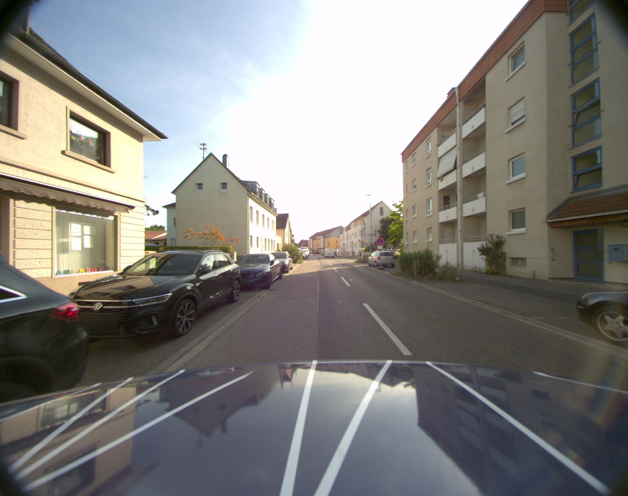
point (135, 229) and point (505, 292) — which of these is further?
point (135, 229)

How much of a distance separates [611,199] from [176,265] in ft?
48.8

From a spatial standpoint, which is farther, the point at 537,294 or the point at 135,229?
the point at 135,229

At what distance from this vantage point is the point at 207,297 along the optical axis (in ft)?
16.0

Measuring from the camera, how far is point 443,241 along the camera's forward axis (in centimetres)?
1875

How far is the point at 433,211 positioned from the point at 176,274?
66.5 ft

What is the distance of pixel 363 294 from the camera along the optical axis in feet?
27.3

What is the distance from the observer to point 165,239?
114ft

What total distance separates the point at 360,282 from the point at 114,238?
10.9m

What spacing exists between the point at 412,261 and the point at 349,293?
5555 mm

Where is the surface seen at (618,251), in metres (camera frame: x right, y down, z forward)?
(11.31, 0.02, 8.23)

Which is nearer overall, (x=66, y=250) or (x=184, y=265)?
(x=184, y=265)

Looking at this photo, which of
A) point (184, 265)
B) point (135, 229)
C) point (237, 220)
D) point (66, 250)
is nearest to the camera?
point (184, 265)

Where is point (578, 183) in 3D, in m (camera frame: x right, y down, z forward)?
(11.73, -3.00, 9.82)

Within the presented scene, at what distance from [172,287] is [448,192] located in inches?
825

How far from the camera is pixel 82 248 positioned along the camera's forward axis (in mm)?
7862

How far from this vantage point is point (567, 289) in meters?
9.03

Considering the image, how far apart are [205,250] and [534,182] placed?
2292 centimetres

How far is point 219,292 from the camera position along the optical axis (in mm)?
5472

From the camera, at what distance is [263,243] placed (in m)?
30.5

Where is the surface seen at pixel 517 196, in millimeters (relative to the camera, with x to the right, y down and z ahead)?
(10364, -2776, 11295)

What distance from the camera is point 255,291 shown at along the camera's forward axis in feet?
29.6

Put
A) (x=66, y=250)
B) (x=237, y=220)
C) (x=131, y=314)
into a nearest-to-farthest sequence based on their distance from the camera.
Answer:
(x=131, y=314), (x=66, y=250), (x=237, y=220)
